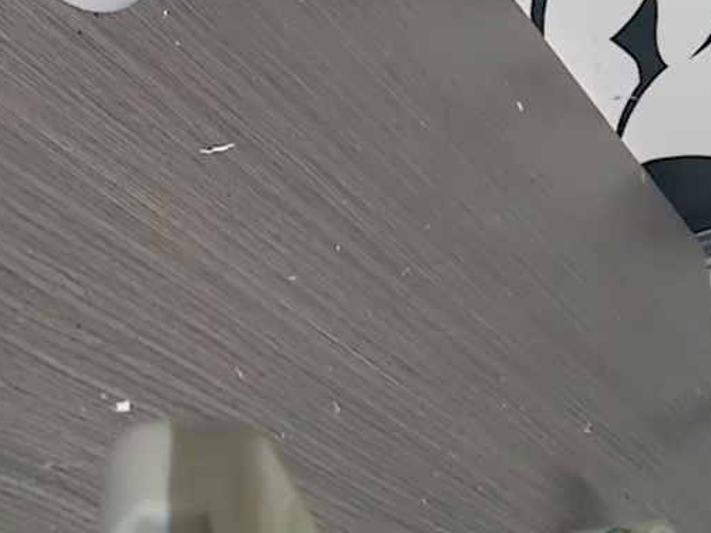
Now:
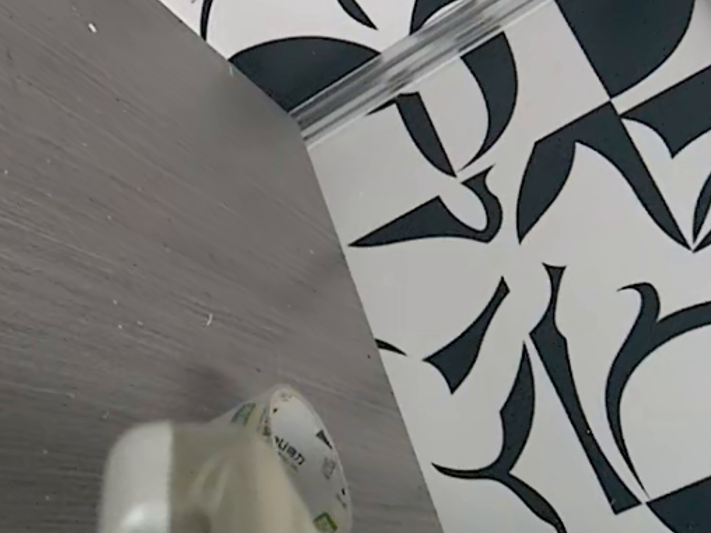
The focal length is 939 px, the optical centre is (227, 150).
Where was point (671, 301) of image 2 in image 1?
out of view
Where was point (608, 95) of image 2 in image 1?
out of view
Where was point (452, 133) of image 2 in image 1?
out of view
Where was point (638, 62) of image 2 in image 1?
out of view
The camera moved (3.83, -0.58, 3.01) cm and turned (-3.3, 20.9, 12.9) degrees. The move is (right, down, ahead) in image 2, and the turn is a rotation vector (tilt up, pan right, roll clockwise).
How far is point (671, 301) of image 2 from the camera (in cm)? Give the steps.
In image 1: out of view, so can't triangulate
Depth: about 84.1 cm
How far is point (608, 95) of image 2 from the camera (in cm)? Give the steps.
In image 1: out of view, so can't triangulate
Depth: about 93.4 cm
